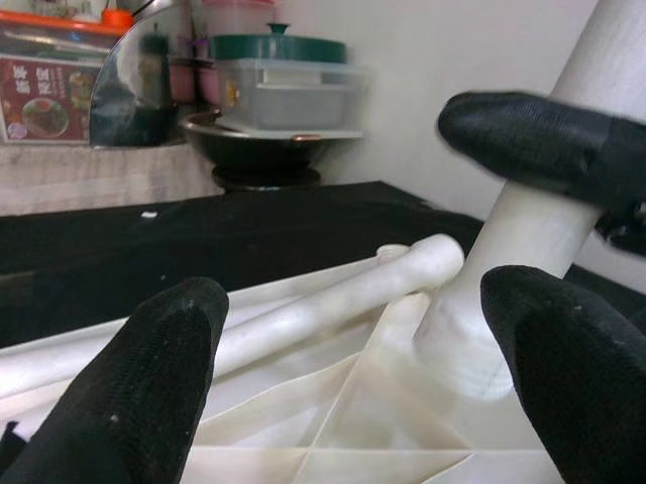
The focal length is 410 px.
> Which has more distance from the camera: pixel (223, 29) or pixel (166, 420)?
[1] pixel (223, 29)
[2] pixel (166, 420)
[1] pixel (223, 29)
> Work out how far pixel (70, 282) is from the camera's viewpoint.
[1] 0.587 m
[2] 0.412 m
[2] 0.412 m
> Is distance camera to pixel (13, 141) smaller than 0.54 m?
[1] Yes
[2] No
[2] No
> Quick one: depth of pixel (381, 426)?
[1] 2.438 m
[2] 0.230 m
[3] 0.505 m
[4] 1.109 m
[2] 0.230 m
